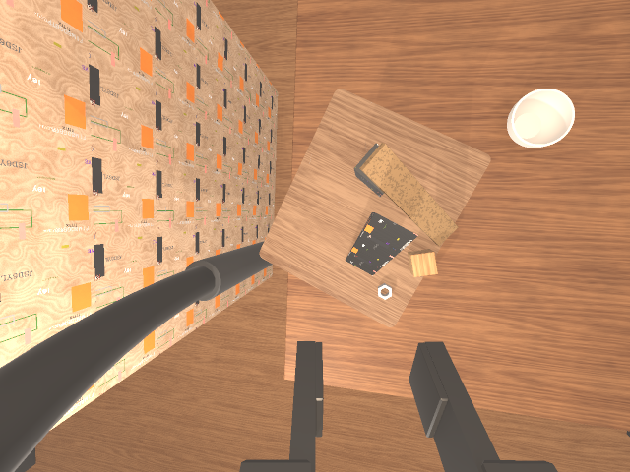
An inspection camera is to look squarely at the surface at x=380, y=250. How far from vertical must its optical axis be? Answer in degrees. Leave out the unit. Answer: 59
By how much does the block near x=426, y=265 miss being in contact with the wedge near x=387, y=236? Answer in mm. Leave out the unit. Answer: 34
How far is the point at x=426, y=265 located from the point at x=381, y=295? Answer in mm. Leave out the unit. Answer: 105
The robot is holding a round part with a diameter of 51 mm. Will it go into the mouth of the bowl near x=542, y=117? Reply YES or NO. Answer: YES
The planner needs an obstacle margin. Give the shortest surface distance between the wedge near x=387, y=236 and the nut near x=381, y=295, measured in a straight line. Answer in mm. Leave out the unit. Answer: 24
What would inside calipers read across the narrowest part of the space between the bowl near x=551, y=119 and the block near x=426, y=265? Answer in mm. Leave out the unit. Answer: 224
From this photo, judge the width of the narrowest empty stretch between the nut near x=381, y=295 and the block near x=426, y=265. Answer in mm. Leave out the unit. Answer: 47
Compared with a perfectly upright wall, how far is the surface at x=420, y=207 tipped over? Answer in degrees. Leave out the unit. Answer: 54
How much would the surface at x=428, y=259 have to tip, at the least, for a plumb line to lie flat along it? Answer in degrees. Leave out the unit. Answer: 90
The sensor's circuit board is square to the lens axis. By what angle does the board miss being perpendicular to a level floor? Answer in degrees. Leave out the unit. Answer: 79
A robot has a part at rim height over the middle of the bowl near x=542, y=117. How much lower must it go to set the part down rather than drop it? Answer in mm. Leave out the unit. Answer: 42
